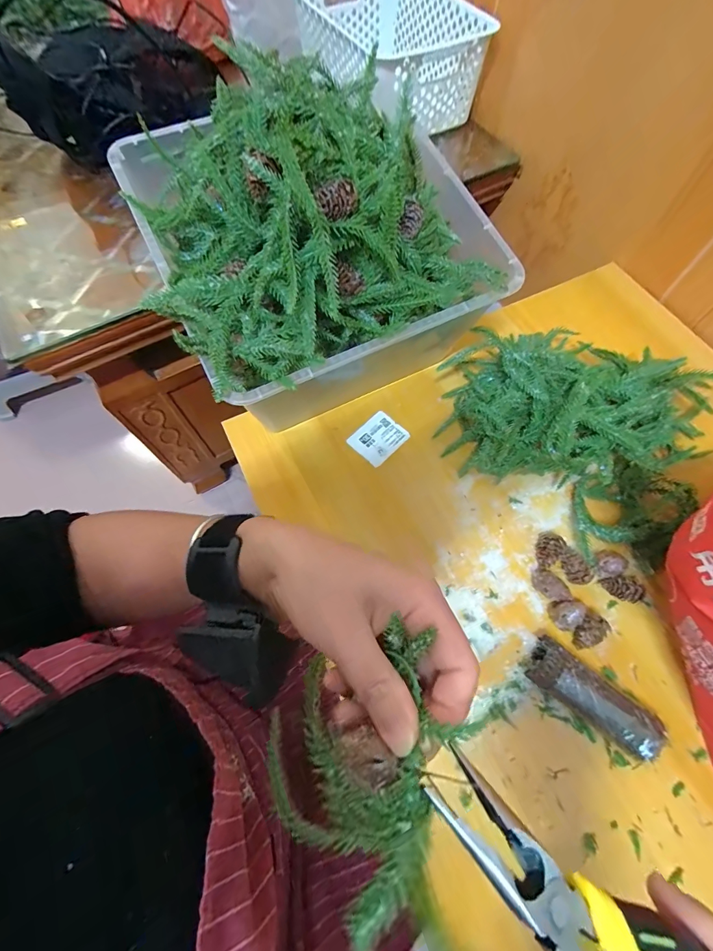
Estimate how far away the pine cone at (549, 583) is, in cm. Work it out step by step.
Edges: (532, 570), (570, 600)
Physical size: about 4.6 cm
Size in pixels = sqrt((570 - 532)^2 + (600 - 570)^2) = 48 px
Focal length: about 380 px
Depth = focal length * physical size / size in pixels = 380 * 4.6 / 48 = 36.4 cm
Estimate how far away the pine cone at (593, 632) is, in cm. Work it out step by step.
Edges: (603, 617), (577, 648)
Physical size: about 3.6 cm
Size in pixels = sqrt((603 - 577)^2 + (648 - 617)^2) = 40 px
Depth = focal length * physical size / size in pixels = 380 * 3.6 / 40 = 34.2 cm
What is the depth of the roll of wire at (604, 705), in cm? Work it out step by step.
Edges: (531, 652), (661, 750)
Physical size: about 13.7 cm
Size in pixels = sqrt((661 - 531)^2 + (750 - 652)^2) = 163 px
Depth = focal length * physical size / size in pixels = 380 * 13.7 / 163 = 31.9 cm
